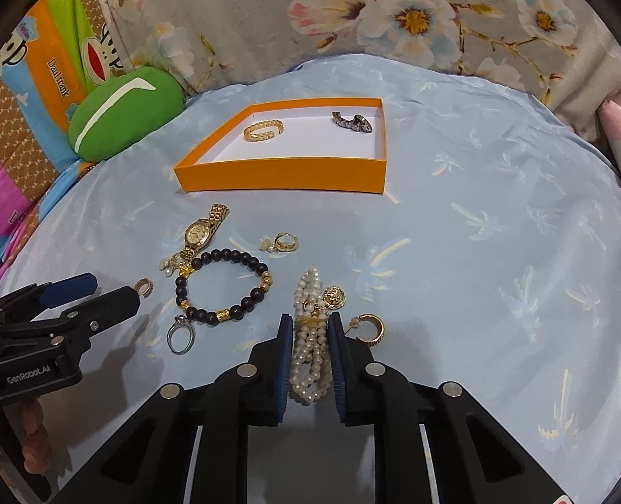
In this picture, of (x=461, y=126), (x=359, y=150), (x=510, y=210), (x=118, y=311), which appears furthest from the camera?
(x=461, y=126)

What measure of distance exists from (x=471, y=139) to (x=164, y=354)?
1.308ft

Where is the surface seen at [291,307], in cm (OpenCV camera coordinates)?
(-1.1, 3.1, 14.0)

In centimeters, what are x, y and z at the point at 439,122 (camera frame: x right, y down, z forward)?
(18.5, -18.8, 29.6)

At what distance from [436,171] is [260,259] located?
185mm

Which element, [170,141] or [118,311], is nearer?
[118,311]

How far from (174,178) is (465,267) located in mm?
320

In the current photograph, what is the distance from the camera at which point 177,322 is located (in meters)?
0.138

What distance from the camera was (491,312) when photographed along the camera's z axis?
0.385ft

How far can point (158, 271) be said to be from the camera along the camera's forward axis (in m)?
0.173

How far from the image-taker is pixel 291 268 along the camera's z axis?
15.9 centimetres

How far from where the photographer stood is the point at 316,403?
103mm

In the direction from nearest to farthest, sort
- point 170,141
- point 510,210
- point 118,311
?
point 118,311 → point 510,210 → point 170,141

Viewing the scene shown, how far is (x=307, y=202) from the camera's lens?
0.202 metres

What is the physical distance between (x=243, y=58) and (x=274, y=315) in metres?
0.620

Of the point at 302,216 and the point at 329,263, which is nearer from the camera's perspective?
the point at 329,263

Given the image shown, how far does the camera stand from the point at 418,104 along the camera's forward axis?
33.9 centimetres

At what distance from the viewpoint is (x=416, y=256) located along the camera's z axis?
6.02 inches

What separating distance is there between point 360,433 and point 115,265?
23.7cm

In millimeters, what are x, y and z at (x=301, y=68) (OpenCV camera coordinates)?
(-19, -417, 461)

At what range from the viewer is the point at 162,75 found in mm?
488

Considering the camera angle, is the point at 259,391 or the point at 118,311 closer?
the point at 259,391

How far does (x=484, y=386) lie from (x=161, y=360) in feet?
0.597
